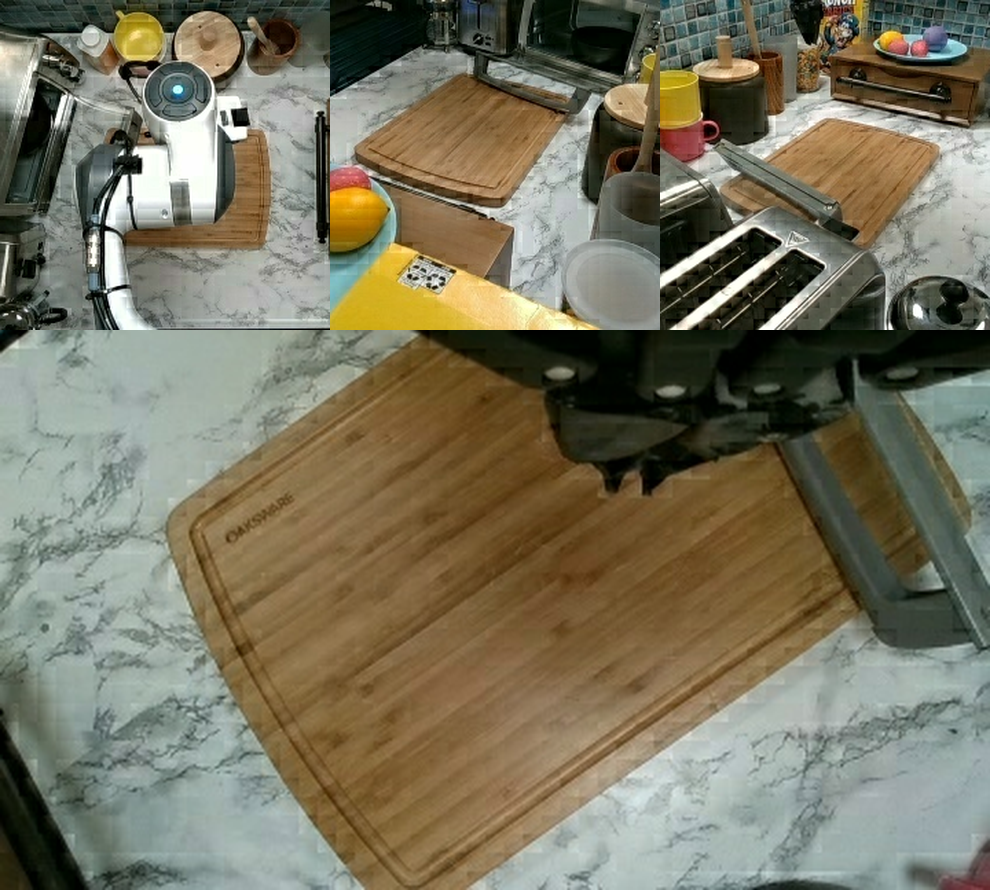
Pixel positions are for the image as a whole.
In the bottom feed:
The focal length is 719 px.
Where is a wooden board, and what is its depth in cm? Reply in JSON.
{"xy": [515, 634], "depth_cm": 42.4}
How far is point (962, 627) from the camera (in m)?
0.341
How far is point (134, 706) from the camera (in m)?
0.448
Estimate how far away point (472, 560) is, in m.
0.434
